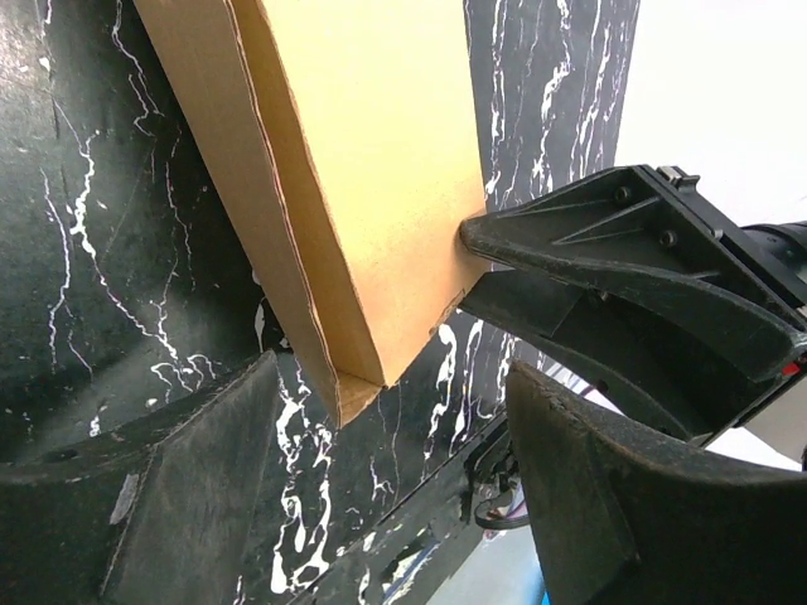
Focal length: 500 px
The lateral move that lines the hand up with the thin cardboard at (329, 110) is 1.5 cm left.
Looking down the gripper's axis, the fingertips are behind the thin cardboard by 4.1 cm.
